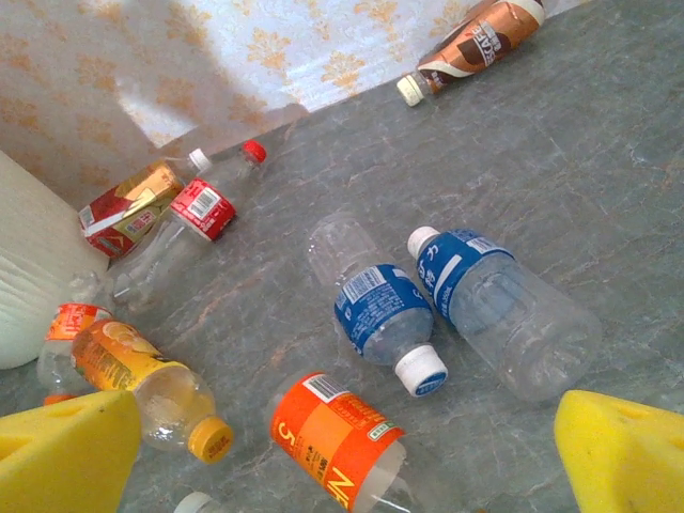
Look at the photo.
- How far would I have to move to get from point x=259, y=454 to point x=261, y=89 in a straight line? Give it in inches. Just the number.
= 17.2
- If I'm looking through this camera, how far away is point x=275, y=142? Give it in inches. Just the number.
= 22.4
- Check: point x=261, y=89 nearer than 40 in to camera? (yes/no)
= yes
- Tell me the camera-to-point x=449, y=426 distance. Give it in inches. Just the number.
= 11.4
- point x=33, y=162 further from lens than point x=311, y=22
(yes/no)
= yes
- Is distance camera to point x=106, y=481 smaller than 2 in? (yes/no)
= no
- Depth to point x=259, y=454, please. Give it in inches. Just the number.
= 13.1
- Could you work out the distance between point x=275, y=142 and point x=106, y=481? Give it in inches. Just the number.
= 20.7
